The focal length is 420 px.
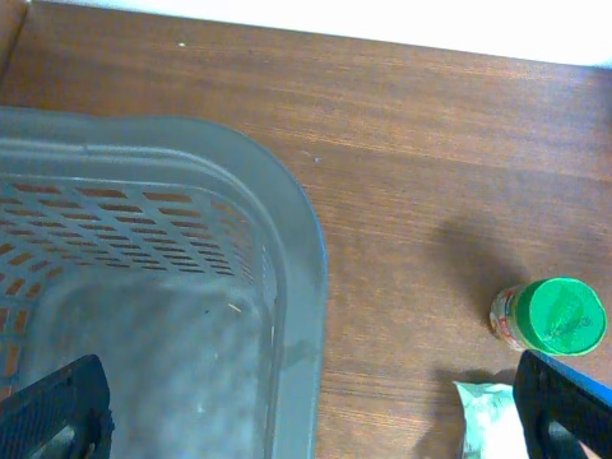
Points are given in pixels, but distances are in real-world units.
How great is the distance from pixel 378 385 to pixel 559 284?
19.4 cm

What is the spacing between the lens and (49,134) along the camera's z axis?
0.18 meters

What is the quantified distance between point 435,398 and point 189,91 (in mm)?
444

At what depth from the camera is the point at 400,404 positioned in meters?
0.41

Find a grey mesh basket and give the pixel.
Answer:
(288,256)

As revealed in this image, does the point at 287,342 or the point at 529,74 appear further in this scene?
the point at 529,74

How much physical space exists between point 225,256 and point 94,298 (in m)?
0.18

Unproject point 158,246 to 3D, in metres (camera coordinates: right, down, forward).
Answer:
(-0.115, 0.013, 0.325)

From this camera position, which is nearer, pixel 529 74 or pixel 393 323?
pixel 393 323

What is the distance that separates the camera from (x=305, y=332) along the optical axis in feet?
0.52

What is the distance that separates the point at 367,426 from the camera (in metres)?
0.41

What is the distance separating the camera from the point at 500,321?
0.40 metres

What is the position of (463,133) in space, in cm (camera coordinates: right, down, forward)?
(18.7, -11.4, 48.6)

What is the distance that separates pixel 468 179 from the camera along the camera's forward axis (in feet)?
1.54

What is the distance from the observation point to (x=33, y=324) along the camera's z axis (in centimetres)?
41.5

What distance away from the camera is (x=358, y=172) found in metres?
0.47

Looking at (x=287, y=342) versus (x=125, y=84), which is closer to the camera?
(x=287, y=342)

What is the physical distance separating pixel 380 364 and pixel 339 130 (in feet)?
0.87
